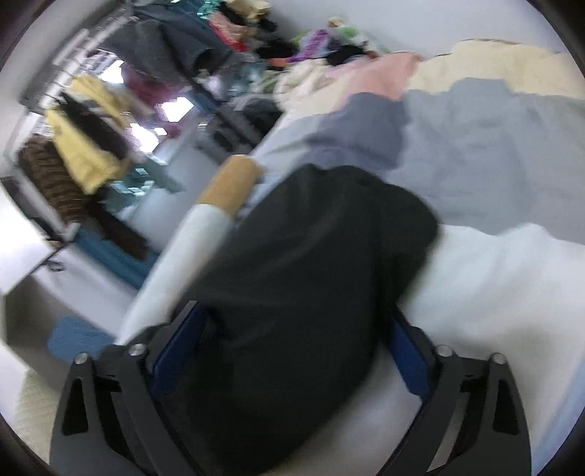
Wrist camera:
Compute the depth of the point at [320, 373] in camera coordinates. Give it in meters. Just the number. 0.093
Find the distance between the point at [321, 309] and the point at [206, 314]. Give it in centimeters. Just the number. 6.0
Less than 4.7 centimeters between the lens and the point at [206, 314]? nope
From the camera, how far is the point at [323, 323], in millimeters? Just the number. 104
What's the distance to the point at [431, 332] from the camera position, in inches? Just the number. 3.8
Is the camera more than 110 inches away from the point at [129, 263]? nope
